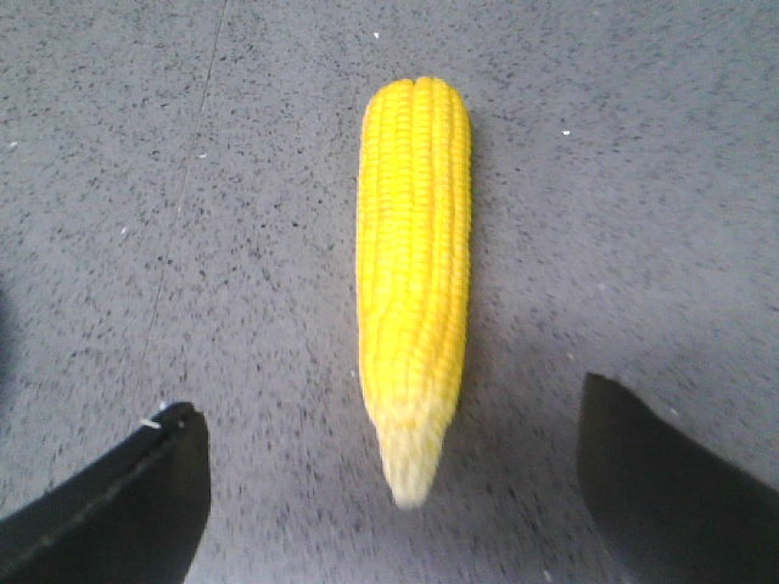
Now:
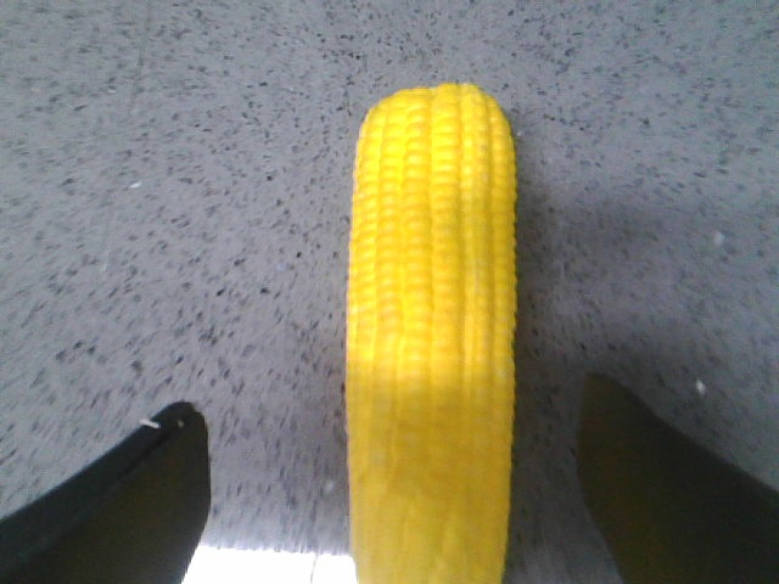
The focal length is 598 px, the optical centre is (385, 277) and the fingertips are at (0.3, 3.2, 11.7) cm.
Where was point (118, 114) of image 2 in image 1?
[192, 109]
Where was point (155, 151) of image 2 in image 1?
[218, 133]
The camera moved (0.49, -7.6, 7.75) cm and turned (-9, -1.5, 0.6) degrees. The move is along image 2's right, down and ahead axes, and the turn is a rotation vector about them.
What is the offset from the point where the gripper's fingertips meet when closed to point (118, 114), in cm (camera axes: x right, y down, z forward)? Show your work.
In image 1: (192, 109)
Lens distortion: small
Corrected for the turn = (192, 109) rotated by (9, 1.5, -0.6) degrees = (196, 6)
Parallax in y = 6 - 114 = -108 px
Pixels from centre = 6 - 277 = -271 px
Depth = (focal length * move down - pixels from centre * move ahead) / parallax = (598 * (-7.6) - (-271) * 7.75) / (-108) = (-4544.8 - (-2100.25)) / (-108) = -2444.55 / (-108) = 22.6 cm
Right of the camera = (x - centre x) * depth / focal length = (118 - 385) * 22.6 / 598 = -10.1 cm
Down from the camera = (y - centre y) * depth / focal length = (114 - 277) * 22.6 / 598 = -6.2 cm
From the fingertips = (right, down, depth) - fingertips = (-10.1, -6.2, 22.6) - (0.3, 3.2, 11.7) = (-10.4, -9.4, 10.9) cm
If I closed now, would that point be between the fingertips? no
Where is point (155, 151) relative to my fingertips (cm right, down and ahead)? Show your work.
In image 1: (218, 133)
Lens distortion: small
Corrected for the turn = (218, 133) rotated by (9, 1.5, -0.6) degrees = (225, 32)
Parallax in y = 32 - 151 = -119 px
Pixels from centre = 32 - 277 = -245 px
Depth = (focal length * move down - pixels from centre * move ahead) / parallax = (598 * (-7.6) - (-245) * 7.75) / (-119) = (-4544.8 - (-1898.75)) / (-119) = -2646.05 / (-119) = 22.2 cm
Right of the camera = (x - centre x) * depth / focal length = (155 - 385) * 22.2 / 598 = -8.5 cm
Down from the camera = (y - centre y) * depth / focal length = (151 - 277) * 22.2 / 598 = -4.7 cm
From the fingertips = (right, down, depth) - fingertips = (-8.5, -4.7, 22.2) - (0.3, 3.2, 11.7) = (-8.8, -7.9, 10.5) cm
If I closed now, would that point be between the fingertips? no
